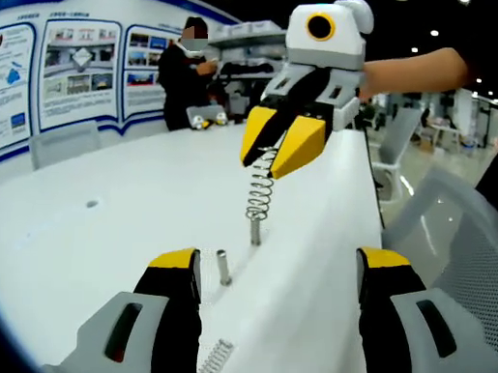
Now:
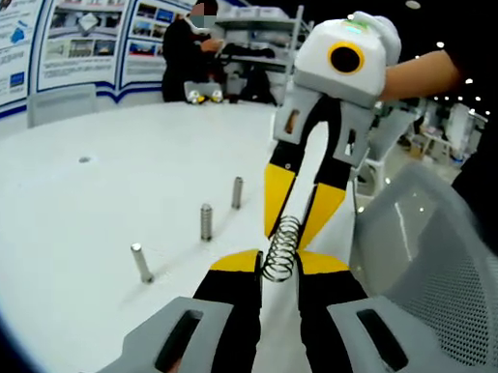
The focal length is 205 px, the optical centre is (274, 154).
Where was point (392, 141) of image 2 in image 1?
[404, 143]
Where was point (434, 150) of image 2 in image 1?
[444, 140]
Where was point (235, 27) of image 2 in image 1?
[230, 46]
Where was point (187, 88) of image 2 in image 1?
[190, 114]
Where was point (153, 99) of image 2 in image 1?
[157, 128]
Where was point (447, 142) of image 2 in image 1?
[455, 130]
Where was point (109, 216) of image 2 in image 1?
[123, 265]
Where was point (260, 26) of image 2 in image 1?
[254, 42]
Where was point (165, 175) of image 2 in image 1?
[176, 213]
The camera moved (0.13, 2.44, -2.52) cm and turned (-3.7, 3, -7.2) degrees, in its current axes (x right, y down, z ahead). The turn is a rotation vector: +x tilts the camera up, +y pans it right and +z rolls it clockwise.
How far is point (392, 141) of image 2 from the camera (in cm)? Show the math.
Match in image 1: (404, 143)
Lens distortion: too large to triangulate
Depth ≈ 103.5 cm
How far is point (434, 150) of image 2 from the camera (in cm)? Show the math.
Match in image 1: (444, 140)
Lens distortion: too large to triangulate
Depth ≈ 408.5 cm
